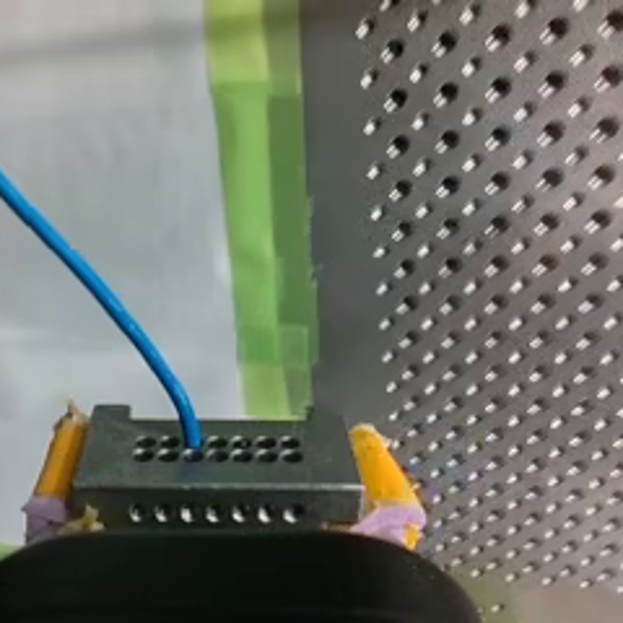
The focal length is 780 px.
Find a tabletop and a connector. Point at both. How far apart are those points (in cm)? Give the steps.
Tabletop: at (564, 260), depth ≈ 34.7 cm
Connector: at (214, 465), depth ≈ 11.5 cm
Gap across the image ≈ 16.5 cm
Depth gap = 34.7 - 11.5 = 23.2 cm
Distance = √(gap across the image² + depth gap²) = √(16.5² + 23.2²) = 28.5 cm
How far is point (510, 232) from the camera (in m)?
0.347
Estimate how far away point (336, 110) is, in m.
0.338
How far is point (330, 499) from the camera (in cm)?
11.2
